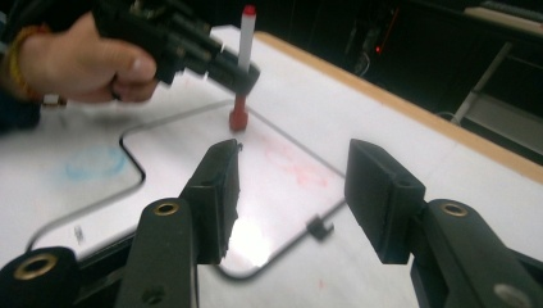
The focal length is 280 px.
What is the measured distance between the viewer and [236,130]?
321mm

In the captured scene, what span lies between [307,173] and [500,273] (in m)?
0.24

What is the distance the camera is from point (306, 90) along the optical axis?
0.45 m

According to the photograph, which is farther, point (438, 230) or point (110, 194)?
point (110, 194)

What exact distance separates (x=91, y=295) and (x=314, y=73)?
1.617ft

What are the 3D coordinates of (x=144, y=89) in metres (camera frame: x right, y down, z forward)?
(-0.119, -0.061, 0.261)

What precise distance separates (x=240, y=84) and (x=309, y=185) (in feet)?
0.38

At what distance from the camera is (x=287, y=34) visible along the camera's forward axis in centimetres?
153.5

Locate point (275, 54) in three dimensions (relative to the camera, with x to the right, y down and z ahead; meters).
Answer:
(0.010, -0.195, 0.548)

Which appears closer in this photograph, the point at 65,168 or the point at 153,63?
the point at 153,63

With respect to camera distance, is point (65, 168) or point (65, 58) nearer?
point (65, 58)

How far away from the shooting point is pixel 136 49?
208mm

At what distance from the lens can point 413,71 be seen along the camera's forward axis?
1.77 metres

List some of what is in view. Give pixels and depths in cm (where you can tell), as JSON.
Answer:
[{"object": "whiteboard", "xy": [186, 173]}, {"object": "marker", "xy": [245, 49], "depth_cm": 23.5}]

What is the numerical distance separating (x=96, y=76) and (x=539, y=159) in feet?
6.02

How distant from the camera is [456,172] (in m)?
0.33

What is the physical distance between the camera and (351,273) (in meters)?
0.21

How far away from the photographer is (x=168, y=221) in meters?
0.06
